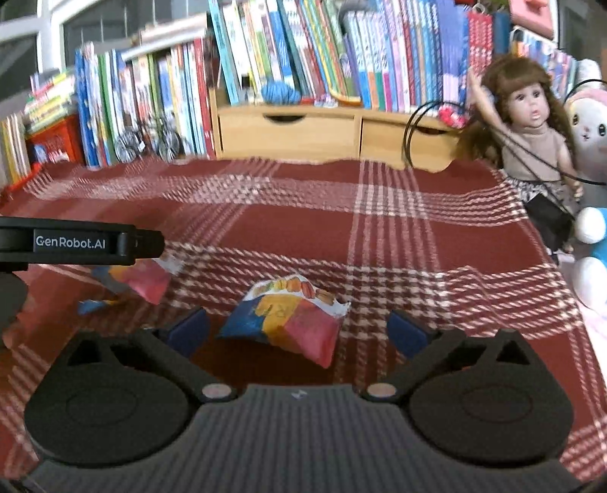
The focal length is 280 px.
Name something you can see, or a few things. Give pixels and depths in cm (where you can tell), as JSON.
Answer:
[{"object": "doll", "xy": [531, 125]}, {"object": "wooden drawer box", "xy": [326, 133], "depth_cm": 44.1}]

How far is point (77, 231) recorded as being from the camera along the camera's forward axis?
0.377 ft

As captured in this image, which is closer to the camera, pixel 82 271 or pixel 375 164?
pixel 82 271

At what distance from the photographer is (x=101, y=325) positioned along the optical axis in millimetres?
171

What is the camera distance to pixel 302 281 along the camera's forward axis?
178mm

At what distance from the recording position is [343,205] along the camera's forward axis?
1.032 ft

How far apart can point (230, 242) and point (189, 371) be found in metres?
0.204

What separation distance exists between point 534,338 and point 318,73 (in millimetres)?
500

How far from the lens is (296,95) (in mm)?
436

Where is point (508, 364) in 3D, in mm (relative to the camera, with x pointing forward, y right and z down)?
(54, 55, 32)

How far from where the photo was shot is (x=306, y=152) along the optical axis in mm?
457

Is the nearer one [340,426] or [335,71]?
[340,426]

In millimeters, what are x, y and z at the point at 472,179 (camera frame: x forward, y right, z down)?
(339, 244, -88)

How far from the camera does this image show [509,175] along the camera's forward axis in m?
0.322

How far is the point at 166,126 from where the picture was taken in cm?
49.8

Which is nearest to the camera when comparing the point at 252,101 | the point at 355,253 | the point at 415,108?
the point at 355,253

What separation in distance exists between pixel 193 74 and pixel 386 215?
0.430 m

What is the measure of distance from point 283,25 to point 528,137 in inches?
17.34
